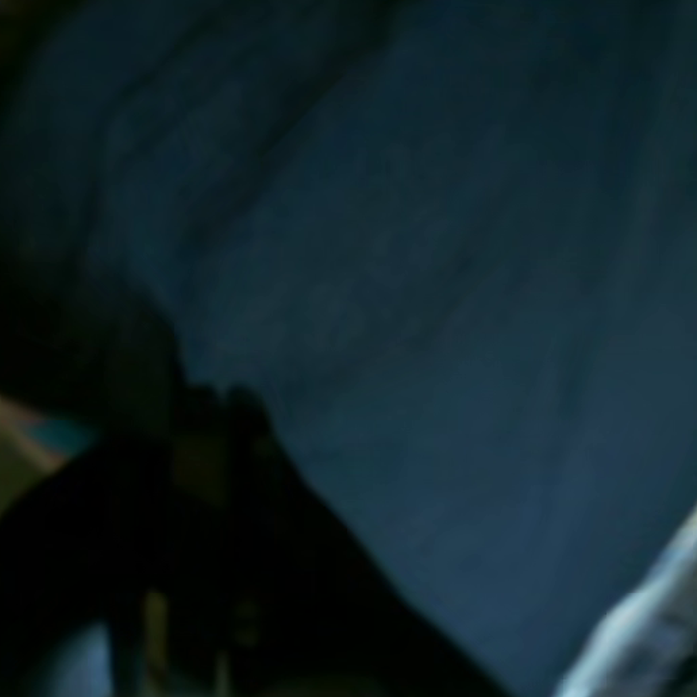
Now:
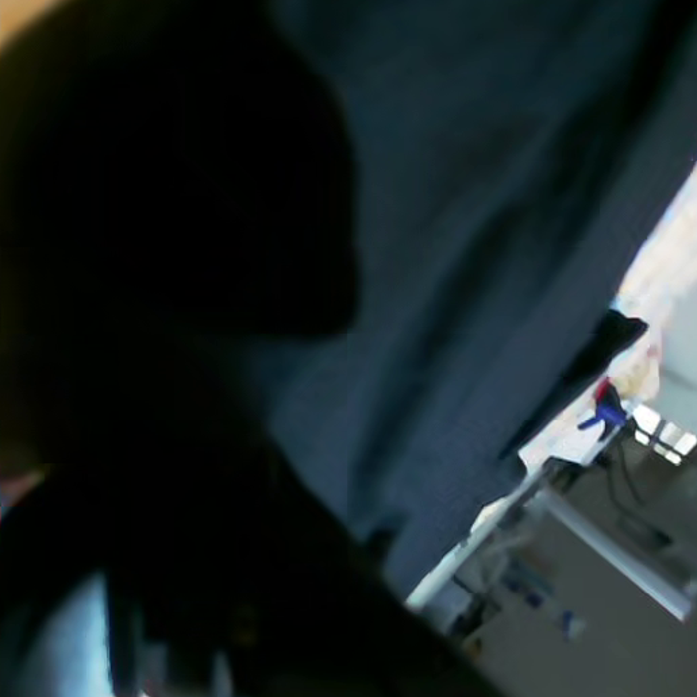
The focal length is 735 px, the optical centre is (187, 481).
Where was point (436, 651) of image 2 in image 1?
on the gripper
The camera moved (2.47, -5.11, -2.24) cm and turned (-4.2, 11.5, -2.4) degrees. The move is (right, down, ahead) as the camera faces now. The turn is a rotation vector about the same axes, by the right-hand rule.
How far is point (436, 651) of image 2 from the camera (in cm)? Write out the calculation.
Same point in image 1: it moves with the camera, so can't triangulate
Depth by eye ≈ 7.2 cm
